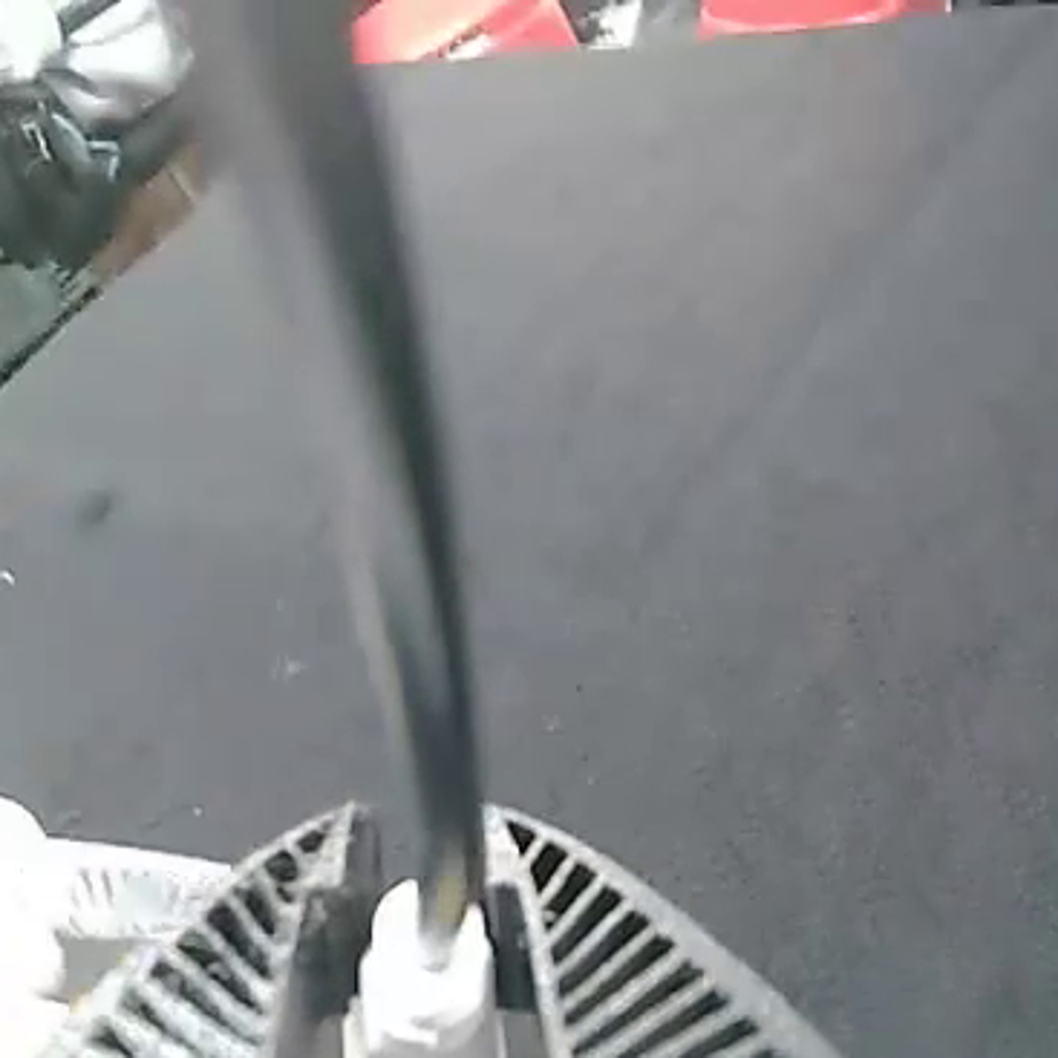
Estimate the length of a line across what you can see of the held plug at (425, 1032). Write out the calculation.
Actual size ≈ 1.4 cm
Endpoints: (343, 1036), (502, 1029)
Size in pixels = √((502 - 343)² + (1036 - 1029)²) = 159 px
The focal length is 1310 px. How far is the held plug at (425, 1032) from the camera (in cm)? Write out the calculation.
Distance = focal length × actual size / size in pixels = 1310 × 1.4 / 159 = 11.5 cm
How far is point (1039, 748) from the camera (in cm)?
25.6
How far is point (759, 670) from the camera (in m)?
0.302
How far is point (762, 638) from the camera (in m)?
0.308
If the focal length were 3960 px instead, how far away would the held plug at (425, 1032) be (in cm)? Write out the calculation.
Distance = focal length × actual size / size in pixels = 3960 × 1.4 / 159 = 34.9 cm
